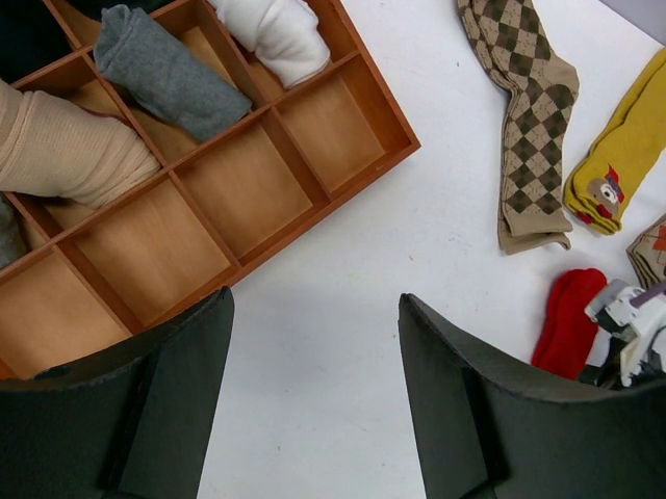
1. What is the distance between the camera and the orange tray near (326, 210) (cm)?
30.6
2. Does the argyle sock near (526, 135) lie beyond 70cm of the camera? Yes or no?
no
3. Tell me if the mustard sock near (615, 157) is nearer to the camera than 22cm. Yes or no?
no
4. If you stretched a string from the orange tray near (326, 210) straight to the argyle sock near (526, 135), how long would it be (cm)?
25.1
